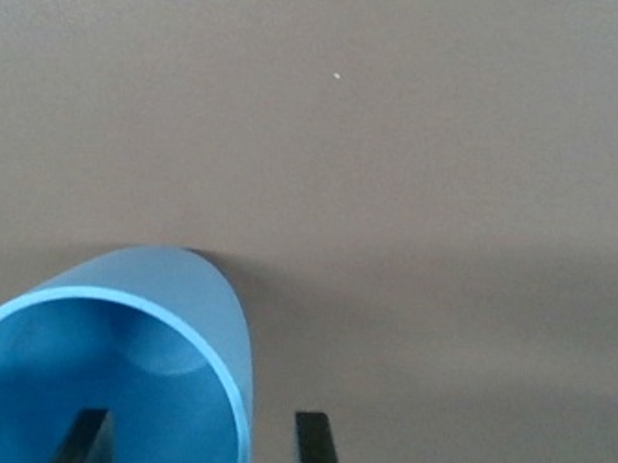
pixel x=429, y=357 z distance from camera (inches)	11.1
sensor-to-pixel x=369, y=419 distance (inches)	11.3
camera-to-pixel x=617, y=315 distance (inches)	11.1
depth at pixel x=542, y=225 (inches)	10.8
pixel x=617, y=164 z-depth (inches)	10.6
